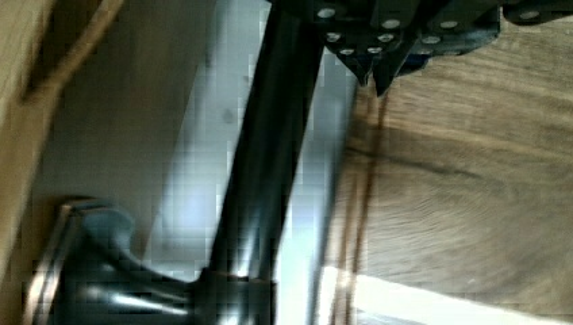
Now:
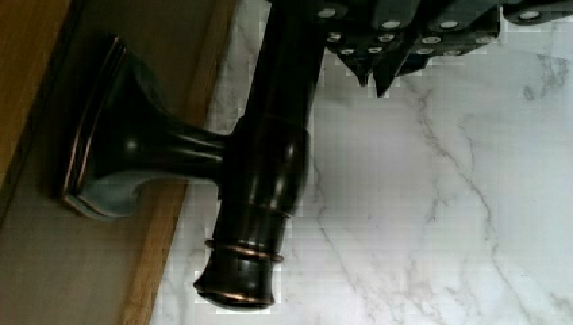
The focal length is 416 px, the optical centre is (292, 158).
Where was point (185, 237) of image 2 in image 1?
out of view
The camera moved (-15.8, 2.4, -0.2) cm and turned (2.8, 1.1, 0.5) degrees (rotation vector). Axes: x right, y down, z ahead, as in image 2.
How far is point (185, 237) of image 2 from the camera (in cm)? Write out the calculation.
In image 1: out of view, so can't triangulate
Estimated depth ≈ 19.4 cm
